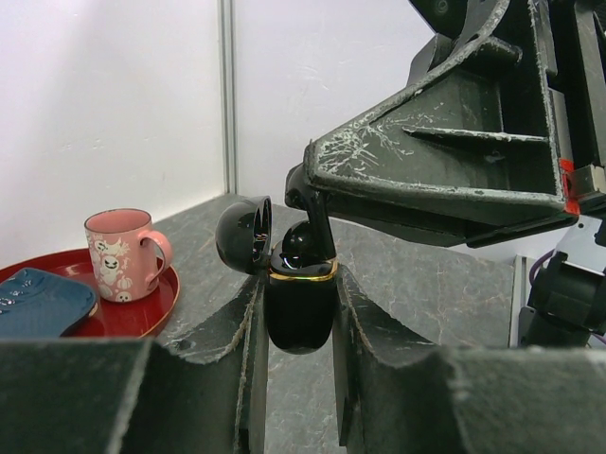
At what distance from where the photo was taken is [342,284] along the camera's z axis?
0.399 ft

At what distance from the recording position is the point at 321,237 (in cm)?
11.8

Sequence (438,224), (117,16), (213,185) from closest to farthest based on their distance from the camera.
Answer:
(438,224), (117,16), (213,185)

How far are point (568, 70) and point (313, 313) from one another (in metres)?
0.127

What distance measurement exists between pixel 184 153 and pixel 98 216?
1.245ft

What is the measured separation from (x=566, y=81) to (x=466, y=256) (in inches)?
25.86

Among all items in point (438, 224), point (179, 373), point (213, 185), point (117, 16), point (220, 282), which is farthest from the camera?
point (213, 185)

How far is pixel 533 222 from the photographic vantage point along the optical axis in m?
0.125

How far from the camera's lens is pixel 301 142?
89.8 cm

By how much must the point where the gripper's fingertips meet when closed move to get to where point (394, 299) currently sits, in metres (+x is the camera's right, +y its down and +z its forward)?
(0.140, 0.096, 0.449)

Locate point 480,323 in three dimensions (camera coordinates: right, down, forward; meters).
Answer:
(0.257, 0.143, 0.550)

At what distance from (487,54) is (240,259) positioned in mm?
114

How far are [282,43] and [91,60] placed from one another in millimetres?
397

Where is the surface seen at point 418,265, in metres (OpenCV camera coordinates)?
(0.209, 0.070, 0.700)

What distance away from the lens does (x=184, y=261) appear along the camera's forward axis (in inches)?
26.32

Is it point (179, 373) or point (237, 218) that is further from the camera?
point (237, 218)

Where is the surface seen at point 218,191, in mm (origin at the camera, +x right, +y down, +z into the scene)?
(-247, -101, 1016)

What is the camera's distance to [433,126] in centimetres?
12.3

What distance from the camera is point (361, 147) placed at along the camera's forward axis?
11.1cm

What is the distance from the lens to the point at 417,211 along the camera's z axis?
0.441ft

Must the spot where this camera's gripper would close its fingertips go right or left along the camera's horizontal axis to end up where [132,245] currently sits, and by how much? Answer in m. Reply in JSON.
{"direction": "left", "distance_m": 0.239}

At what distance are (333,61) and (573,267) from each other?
0.608 m

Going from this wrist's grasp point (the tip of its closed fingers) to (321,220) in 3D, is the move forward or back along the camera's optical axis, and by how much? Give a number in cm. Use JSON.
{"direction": "back", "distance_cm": 3.4}

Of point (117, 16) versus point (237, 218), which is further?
point (117, 16)

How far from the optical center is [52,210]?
25.37 inches

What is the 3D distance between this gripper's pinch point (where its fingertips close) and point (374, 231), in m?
0.697

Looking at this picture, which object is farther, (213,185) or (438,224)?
(213,185)
